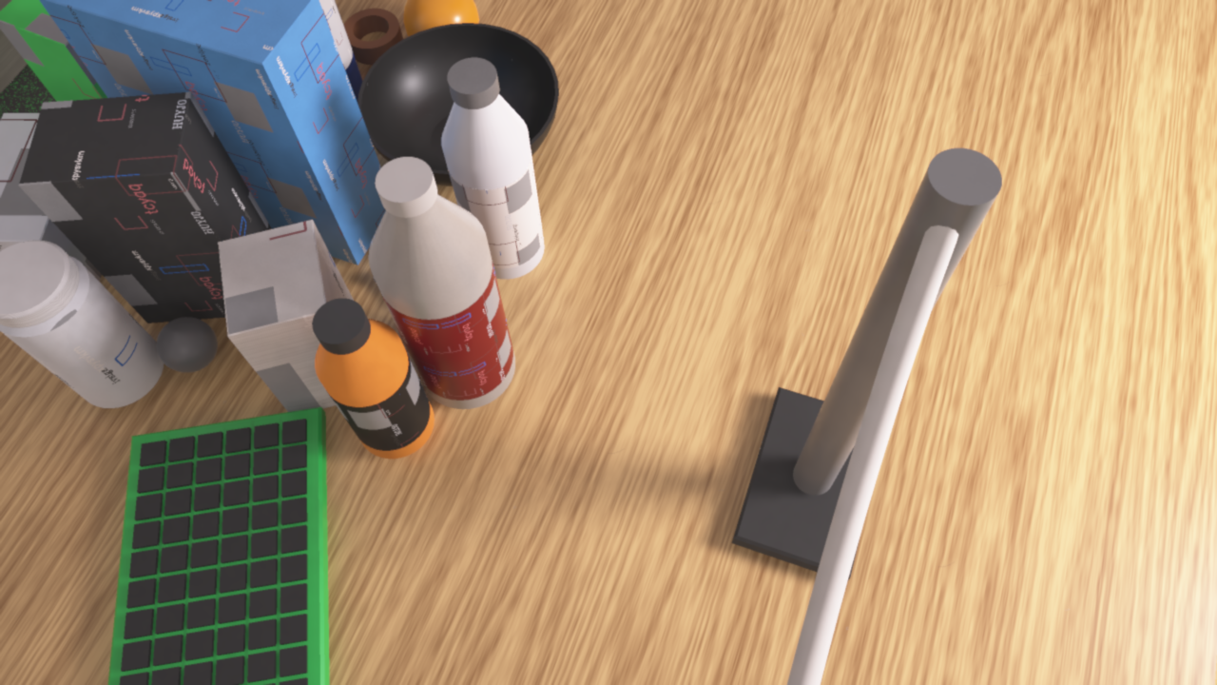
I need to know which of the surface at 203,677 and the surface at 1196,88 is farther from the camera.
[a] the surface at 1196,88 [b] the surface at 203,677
[a]

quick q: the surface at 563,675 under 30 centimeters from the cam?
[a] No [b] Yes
[a]

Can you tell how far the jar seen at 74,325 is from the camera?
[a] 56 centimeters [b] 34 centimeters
[a]

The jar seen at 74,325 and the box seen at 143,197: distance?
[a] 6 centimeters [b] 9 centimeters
[b]

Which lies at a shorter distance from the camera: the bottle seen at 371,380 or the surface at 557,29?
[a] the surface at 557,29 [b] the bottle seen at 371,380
[b]

